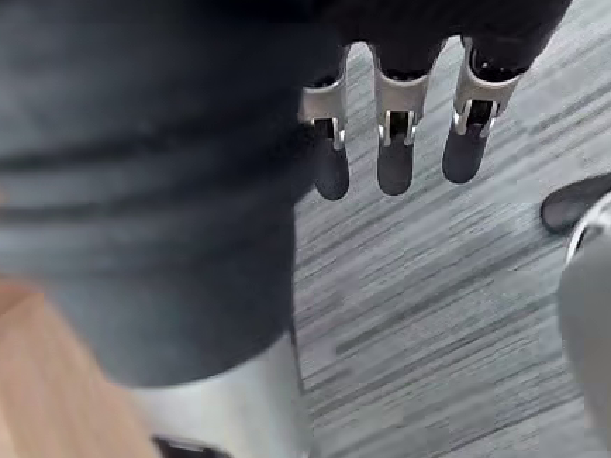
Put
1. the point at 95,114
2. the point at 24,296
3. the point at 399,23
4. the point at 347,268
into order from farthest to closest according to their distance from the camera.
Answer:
the point at 24,296, the point at 347,268, the point at 399,23, the point at 95,114

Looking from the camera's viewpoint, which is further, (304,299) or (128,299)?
(304,299)

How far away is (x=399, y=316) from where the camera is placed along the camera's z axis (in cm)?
56.6

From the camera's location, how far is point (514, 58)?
0.336 ft

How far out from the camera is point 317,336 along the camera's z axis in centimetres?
60.8

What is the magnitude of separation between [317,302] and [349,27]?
1.862 feet

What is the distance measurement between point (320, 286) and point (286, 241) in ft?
1.845

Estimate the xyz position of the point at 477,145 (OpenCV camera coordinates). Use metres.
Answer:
(0.070, -0.034, 0.174)

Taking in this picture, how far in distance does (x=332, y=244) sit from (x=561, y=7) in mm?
551

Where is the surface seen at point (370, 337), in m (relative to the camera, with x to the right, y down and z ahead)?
(0.090, 0.151, 0.576)

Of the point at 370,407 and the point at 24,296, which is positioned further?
the point at 24,296

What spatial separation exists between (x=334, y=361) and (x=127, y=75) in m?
0.589

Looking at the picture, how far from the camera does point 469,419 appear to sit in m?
0.510

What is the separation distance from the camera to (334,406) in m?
0.581

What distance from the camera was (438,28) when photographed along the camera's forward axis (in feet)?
0.216

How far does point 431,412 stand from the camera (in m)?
0.529

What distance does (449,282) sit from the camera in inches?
21.54

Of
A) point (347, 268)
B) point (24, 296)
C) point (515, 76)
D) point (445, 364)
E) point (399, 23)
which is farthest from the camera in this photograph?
point (24, 296)

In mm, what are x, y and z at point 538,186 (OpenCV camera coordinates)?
(294, -54, 525)

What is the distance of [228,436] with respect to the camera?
0.266 ft

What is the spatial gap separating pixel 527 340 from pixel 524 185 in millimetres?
197

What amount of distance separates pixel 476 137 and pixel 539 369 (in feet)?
1.460

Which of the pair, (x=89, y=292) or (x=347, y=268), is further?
(x=347, y=268)
